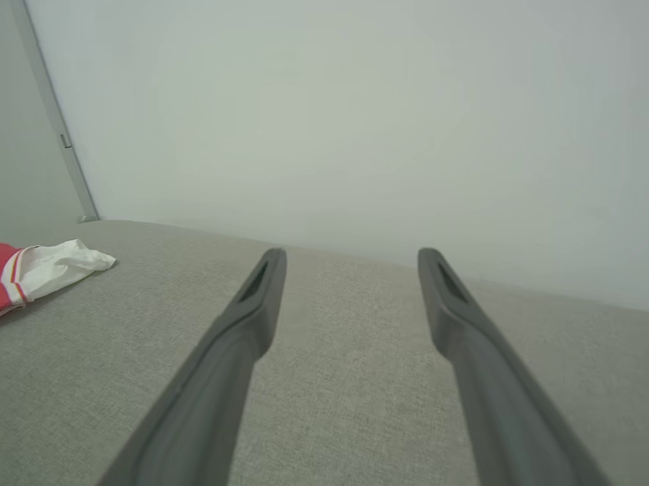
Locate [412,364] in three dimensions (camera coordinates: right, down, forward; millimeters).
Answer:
(81, 112, 300)

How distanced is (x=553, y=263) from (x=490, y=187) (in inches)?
6.94

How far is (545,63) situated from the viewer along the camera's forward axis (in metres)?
0.436

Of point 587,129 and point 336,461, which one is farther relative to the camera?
point 587,129

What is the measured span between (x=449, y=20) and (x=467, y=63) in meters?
0.066

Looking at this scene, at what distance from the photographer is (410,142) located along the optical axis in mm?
555

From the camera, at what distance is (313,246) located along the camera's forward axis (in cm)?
72.2

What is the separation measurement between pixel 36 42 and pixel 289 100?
2.222 ft

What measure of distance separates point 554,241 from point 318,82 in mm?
491

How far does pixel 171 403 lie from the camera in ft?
0.203

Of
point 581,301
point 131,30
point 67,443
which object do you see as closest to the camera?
point 67,443

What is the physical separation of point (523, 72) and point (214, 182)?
630 millimetres

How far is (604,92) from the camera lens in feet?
1.384

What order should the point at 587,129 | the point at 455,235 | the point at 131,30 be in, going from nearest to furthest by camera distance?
the point at 587,129 → the point at 455,235 → the point at 131,30

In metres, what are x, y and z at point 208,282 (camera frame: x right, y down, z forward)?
(-0.147, 0.050, 0.430)

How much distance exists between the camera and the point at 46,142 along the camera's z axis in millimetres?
838

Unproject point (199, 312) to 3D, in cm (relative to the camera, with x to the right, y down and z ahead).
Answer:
(-13.8, 7.7, 37.4)

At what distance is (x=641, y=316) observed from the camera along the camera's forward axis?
36.3cm

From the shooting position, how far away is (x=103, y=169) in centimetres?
88.9

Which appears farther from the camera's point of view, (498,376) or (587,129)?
(587,129)

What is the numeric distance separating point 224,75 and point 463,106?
44.8cm

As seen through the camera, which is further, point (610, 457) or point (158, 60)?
point (158, 60)

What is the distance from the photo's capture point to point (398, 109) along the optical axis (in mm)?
541
